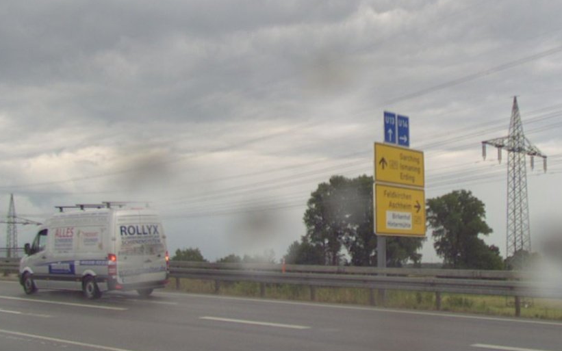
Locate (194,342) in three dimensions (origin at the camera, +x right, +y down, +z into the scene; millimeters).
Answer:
(-1386, 2594, 10827)

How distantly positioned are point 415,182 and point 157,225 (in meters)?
7.53

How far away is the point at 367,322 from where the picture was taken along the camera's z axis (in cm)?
1332

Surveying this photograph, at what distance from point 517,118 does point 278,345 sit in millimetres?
73647

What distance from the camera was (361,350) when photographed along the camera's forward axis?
951cm

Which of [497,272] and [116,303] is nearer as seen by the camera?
[497,272]

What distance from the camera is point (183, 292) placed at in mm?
17825

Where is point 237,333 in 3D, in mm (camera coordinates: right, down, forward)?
(-747, 2687, 11794)

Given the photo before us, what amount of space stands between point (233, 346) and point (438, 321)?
16.1 feet

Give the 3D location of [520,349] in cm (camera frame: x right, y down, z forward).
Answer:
(341, 240, 936)

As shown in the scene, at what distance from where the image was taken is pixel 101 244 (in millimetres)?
18780

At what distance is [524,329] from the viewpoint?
464 inches

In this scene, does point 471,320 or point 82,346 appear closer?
point 82,346

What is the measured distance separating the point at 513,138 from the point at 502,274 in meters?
67.1

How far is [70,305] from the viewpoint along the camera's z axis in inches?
746

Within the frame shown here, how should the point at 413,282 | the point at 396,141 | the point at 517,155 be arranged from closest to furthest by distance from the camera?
the point at 413,282 < the point at 396,141 < the point at 517,155

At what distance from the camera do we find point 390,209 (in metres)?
19.0

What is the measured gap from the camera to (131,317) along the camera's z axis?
1507 cm

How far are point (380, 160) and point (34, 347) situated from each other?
35.9 feet

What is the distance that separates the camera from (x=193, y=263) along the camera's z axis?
18434 millimetres

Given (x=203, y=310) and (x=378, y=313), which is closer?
(x=378, y=313)

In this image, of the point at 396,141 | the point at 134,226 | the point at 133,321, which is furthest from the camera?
the point at 396,141

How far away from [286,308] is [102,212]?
613 centimetres
